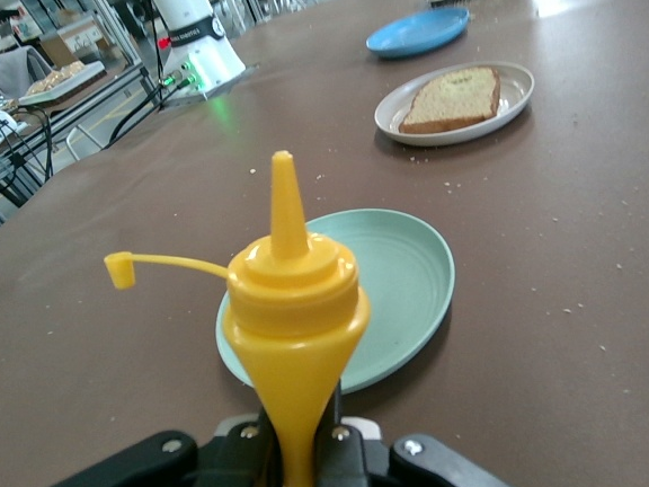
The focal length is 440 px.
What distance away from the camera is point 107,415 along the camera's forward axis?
1.190 feet

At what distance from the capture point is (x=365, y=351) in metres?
0.32

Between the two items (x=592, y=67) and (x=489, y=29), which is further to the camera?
(x=489, y=29)

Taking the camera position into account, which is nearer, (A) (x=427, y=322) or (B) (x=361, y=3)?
(A) (x=427, y=322)

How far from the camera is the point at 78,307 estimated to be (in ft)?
1.66

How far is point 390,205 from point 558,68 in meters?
0.33

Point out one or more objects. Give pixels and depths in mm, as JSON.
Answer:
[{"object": "bottle", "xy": [295, 309], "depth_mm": 108}]

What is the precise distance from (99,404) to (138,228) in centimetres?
29.4

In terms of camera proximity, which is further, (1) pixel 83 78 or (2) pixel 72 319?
(1) pixel 83 78

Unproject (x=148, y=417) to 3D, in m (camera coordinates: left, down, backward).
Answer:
(0.139, 0.137, -0.345)

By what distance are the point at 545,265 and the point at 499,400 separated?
0.395 feet

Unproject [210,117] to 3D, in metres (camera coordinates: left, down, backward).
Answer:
(0.235, -0.258, -0.901)

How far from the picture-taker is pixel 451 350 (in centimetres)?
30.0

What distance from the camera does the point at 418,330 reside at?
12.14 inches

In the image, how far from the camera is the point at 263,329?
11.1cm

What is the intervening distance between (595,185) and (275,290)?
0.37 m

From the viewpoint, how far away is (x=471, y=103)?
1.711 ft

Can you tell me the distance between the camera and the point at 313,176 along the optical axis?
22.00 inches
